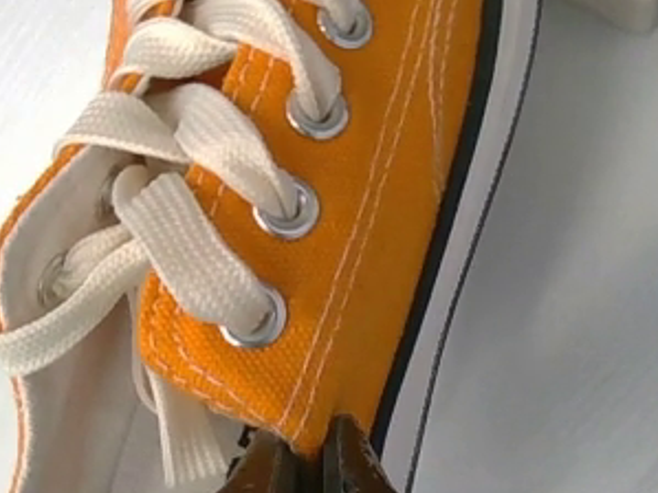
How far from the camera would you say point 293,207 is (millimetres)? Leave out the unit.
129
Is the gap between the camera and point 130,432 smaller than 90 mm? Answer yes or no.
no
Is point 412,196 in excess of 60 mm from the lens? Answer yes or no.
yes
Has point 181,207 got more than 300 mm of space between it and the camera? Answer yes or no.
no
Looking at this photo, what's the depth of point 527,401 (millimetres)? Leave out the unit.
248
